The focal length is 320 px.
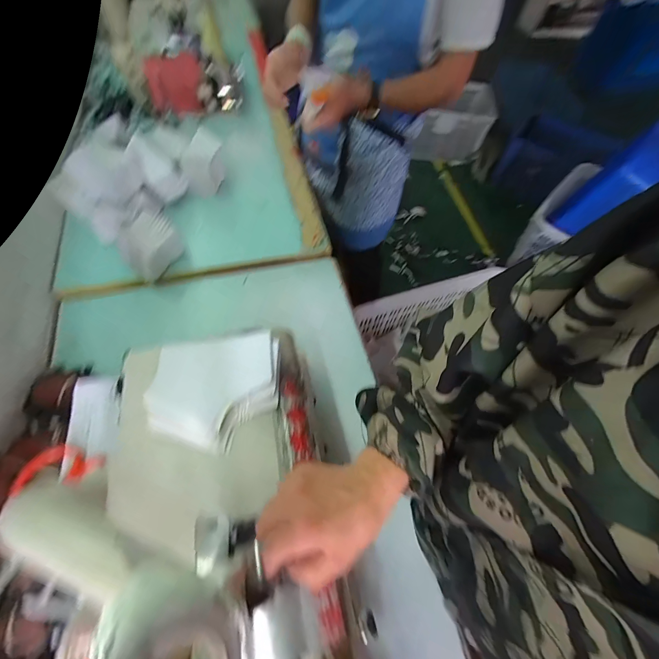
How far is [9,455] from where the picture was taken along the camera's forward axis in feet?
1.371

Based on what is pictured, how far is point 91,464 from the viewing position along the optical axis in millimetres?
422

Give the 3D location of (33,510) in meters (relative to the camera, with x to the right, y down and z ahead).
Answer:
(-0.226, 0.139, 0.243)

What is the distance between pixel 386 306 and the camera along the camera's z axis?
3.856 feet

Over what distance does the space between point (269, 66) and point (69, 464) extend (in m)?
0.703

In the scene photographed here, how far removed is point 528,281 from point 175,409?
0.364 meters

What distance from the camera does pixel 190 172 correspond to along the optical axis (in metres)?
0.724

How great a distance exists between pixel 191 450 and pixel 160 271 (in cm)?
41.3

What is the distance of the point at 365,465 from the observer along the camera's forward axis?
306 mm

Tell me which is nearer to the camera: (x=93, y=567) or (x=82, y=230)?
(x=93, y=567)

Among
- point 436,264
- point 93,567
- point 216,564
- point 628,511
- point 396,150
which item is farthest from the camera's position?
point 436,264

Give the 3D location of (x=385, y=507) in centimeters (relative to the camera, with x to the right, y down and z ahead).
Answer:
(5.0, 15.9, 28.3)

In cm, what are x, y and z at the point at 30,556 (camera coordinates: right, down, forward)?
(-20.7, 15.7, 22.0)

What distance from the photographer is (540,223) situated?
154.9cm

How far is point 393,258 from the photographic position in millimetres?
1749

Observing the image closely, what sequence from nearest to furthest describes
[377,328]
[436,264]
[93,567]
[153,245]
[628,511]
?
[628,511]
[93,567]
[153,245]
[377,328]
[436,264]

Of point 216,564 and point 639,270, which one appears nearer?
point 639,270

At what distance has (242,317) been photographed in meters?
0.644

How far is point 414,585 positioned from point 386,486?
28.1 cm

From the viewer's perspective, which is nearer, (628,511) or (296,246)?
(628,511)

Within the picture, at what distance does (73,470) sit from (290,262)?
475 mm

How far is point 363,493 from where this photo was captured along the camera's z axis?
28.4 cm

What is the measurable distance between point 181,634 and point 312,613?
0.717 ft
